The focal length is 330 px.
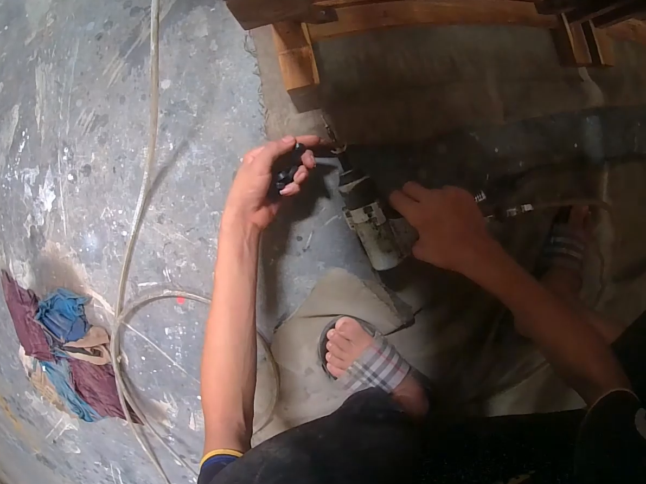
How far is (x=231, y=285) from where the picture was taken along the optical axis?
1.225 ft

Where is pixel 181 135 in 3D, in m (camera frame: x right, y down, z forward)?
(-0.209, -0.158, 0.445)

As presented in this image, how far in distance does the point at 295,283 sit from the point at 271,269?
4.2 centimetres

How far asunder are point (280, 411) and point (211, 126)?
1.623 feet

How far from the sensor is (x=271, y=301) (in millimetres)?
505

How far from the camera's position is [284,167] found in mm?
396

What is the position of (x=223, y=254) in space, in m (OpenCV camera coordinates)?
(-0.115, 0.015, 0.376)

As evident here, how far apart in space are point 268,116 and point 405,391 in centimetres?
43.7

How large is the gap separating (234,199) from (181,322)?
27.5cm

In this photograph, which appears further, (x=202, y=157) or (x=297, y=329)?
(x=297, y=329)

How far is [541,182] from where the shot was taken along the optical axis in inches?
17.08

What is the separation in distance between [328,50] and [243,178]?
21.7 centimetres

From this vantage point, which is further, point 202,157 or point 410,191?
point 202,157

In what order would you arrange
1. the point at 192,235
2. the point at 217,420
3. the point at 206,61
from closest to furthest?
the point at 217,420 < the point at 206,61 < the point at 192,235

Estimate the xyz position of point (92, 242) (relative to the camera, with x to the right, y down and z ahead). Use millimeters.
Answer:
(-408, 2, 487)

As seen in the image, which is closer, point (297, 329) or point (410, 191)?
point (410, 191)

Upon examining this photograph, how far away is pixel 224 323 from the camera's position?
1.192ft

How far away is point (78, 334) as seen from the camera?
51.0 cm

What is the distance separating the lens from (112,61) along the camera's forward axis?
1.337ft

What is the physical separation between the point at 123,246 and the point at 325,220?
1.104 ft

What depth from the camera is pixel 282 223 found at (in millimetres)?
477

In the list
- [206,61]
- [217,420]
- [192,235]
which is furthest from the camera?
[192,235]

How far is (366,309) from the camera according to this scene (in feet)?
1.573
